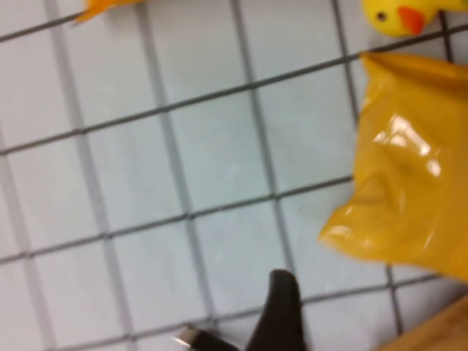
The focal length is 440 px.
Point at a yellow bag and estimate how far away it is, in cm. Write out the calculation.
Location: (409, 190)
Endpoints: (392, 263), (434, 60)
Apparent span = √((434 − 392)² + (263 − 60)²) = 207 px
Actual span ≈ 8.4 cm
Depth = focal length × actual span / apparent span = 440 × 8.4 / 207 = 17.9 cm
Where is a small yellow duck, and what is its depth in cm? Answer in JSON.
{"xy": [401, 13], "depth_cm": 16.1}
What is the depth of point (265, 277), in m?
0.20
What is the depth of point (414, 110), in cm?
17.5
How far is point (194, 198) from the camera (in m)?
0.20
